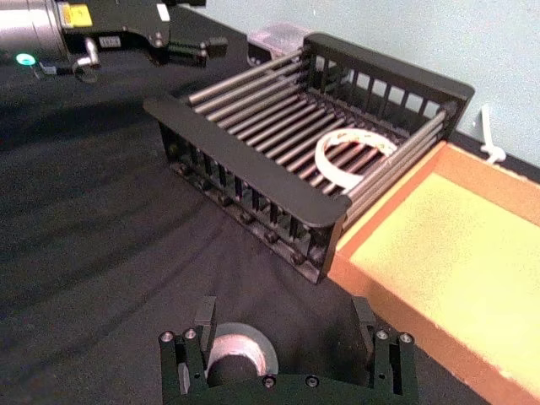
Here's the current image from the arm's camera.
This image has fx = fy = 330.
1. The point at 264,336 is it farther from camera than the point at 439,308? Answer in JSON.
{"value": false}
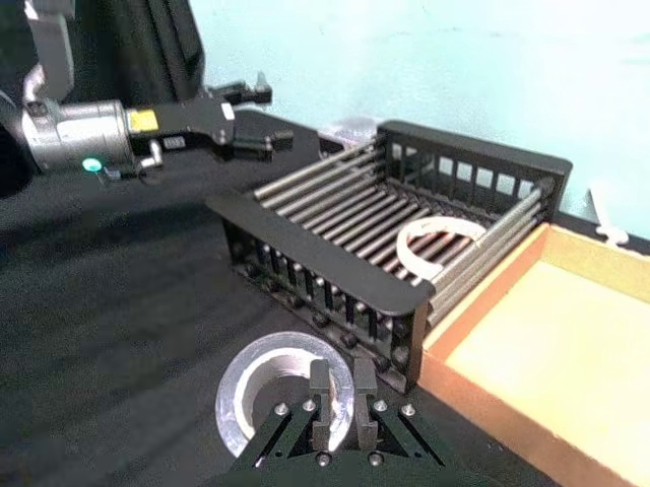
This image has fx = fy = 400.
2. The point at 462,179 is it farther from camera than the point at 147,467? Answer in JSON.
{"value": true}
